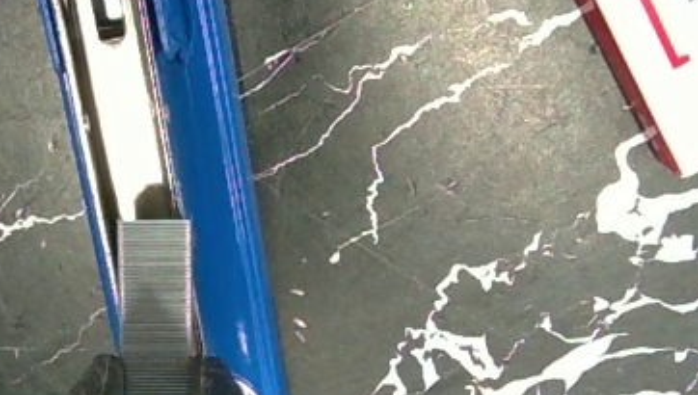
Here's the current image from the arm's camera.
> what is distance of the spot at pixel (536,249) to the camera
Report lengths in centimeters.
18.4
> What's the depth of the spot at pixel (452,286) in this frame? Report lengths in centimeters.
18.7
> The spot at pixel (151,89) is how far from the camera? Report lengths in centimeters.
13.4
> From where the camera stands, is the spot at pixel (70,6) or the spot at pixel (365,257) closer?
spot at pixel (70,6)
> Find the distance between the spot at pixel (282,49) and the camera. Report lengths in centimeters.
16.7
> Give the depth of the spot at pixel (340,359) relative to the camera. Report lengths in centimeters.
19.2
